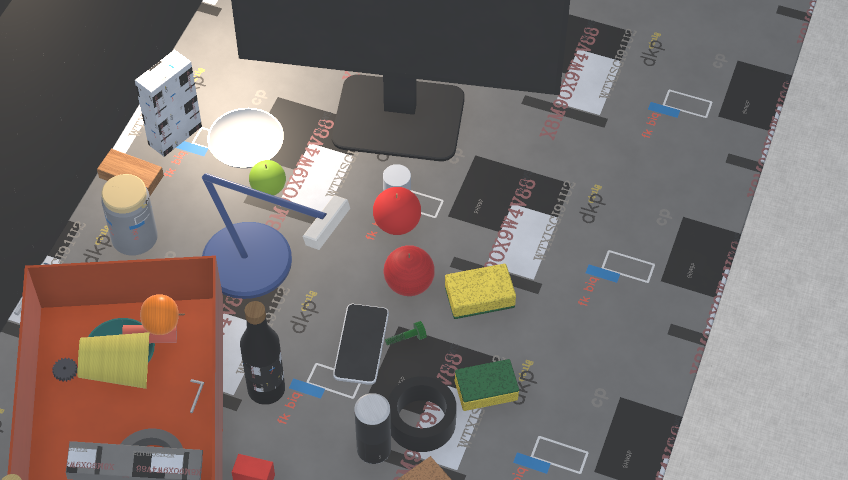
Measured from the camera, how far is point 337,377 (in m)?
2.63

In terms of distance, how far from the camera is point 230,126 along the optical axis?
2916mm

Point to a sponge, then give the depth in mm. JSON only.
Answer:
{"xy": [486, 385], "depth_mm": 2592}

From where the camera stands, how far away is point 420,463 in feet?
8.17

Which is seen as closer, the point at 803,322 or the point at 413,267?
the point at 413,267

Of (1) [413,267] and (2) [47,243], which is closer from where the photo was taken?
(1) [413,267]

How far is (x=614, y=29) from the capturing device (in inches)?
120.75

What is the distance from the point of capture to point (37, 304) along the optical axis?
2677 millimetres

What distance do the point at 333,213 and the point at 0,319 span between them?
92.3cm

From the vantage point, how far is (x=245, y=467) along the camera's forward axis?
8.196ft

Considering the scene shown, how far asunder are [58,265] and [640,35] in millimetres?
1151

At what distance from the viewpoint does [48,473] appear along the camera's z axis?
8.321ft

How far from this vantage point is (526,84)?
2810mm

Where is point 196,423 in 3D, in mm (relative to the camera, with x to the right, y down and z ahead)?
(-355, 286, 2587)

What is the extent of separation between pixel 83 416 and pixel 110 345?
138mm

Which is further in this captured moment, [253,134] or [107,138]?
[107,138]

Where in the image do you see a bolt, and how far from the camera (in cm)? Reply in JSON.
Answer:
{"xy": [409, 334], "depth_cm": 266.3}

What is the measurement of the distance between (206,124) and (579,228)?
686 mm

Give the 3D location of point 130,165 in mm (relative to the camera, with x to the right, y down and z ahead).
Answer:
(-504, -128, 2848)
